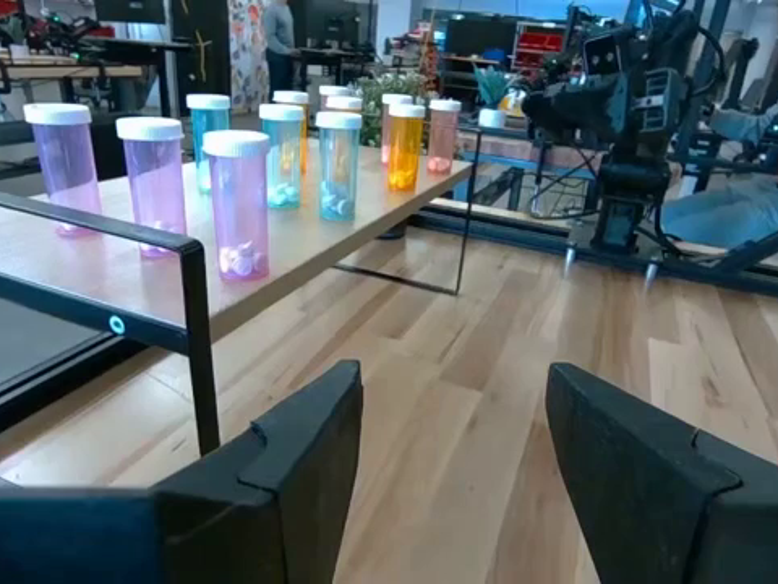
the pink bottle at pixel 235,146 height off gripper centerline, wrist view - up by 1.6 inches
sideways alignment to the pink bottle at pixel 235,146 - left by 3.2 inches
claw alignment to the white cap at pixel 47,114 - left by 7.2 inches and up by 2.1 inches
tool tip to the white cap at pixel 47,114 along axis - 6.2 inches
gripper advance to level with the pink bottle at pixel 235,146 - 4.7 inches
